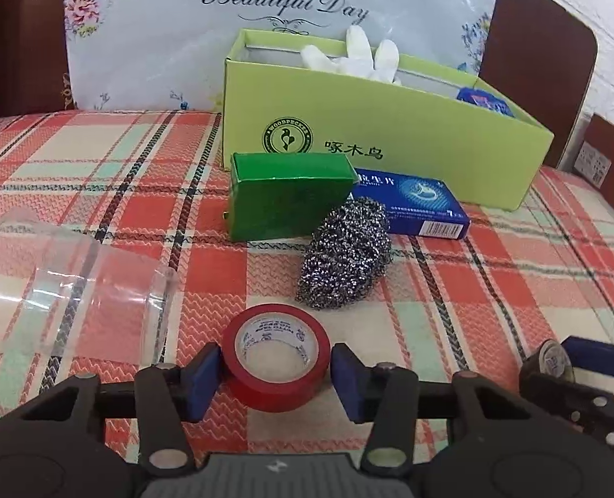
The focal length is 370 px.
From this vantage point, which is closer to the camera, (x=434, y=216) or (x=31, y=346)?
(x=31, y=346)

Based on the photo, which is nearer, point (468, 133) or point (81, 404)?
point (81, 404)

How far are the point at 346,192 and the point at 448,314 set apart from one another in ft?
0.302

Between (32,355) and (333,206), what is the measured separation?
0.175 m

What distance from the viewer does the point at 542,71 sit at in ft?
1.260

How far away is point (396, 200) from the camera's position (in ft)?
0.825

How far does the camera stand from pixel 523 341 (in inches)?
7.82

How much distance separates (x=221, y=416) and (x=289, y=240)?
0.119 meters

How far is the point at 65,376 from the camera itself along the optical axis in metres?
0.133

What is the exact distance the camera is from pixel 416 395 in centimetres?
8.6

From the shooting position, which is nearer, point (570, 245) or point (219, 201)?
point (219, 201)

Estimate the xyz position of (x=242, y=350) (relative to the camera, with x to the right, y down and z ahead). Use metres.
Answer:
(-0.026, 0.042, 0.146)

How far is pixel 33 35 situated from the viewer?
280mm

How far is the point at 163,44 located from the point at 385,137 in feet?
0.837

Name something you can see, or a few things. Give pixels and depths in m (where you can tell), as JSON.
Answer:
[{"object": "steel scourer", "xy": [343, 258], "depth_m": 0.182}, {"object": "blue carton", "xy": [419, 203], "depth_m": 0.253}, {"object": "red tape roll", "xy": [276, 362], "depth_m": 0.152}, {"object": "green box", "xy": [290, 195], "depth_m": 0.190}, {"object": "clear plastic cup", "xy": [68, 288]}]

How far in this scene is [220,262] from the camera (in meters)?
0.203

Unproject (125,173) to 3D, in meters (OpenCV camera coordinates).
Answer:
(-0.136, -0.059, 0.252)

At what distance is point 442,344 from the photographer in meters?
0.187
